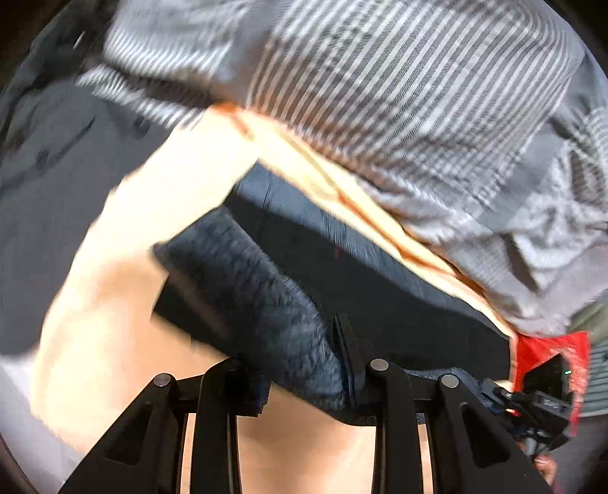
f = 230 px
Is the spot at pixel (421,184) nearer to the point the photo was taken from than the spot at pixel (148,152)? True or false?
False.

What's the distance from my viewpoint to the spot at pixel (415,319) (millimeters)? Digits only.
274

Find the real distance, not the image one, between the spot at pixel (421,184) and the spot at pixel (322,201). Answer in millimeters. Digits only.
136

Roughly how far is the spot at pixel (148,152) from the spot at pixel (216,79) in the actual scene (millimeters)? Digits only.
119

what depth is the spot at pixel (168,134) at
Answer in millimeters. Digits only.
230

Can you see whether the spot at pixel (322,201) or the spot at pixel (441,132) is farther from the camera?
spot at pixel (322,201)

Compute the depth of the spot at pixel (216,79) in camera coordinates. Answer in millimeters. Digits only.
202

